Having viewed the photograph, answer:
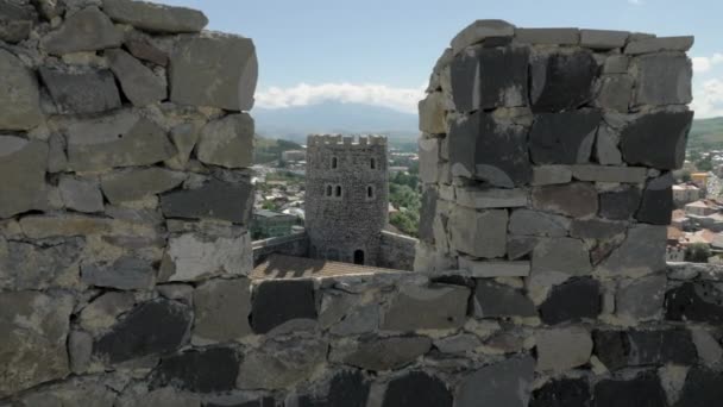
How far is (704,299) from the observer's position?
11.1ft

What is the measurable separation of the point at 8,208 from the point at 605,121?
2826 mm

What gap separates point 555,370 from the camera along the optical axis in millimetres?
3275

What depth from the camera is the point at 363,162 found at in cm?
2888

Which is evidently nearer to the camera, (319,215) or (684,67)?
(684,67)

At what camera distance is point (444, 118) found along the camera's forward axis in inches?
135

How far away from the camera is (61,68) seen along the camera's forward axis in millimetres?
2471

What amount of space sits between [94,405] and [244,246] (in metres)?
0.96

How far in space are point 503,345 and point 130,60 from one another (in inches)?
91.4

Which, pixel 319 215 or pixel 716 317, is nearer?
pixel 716 317

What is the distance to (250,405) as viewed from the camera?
2.93 metres

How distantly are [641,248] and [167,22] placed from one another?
265 centimetres

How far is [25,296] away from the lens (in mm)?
2506

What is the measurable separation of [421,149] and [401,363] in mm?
1350

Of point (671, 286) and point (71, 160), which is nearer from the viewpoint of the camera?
point (71, 160)

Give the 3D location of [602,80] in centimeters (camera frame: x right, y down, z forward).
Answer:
(125, -64, 308)

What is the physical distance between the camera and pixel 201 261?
2748 millimetres

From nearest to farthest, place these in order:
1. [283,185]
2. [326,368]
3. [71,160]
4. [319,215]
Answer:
[71,160]
[326,368]
[319,215]
[283,185]

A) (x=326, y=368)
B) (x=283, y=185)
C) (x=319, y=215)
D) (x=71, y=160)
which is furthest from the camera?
(x=283, y=185)

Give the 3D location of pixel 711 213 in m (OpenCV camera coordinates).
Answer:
(27.25, 0.79, 46.34)

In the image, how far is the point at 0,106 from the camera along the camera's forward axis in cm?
236

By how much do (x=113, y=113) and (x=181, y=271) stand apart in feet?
2.48

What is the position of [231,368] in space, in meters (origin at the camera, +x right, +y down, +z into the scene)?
(-0.63, 0.80, 2.88)
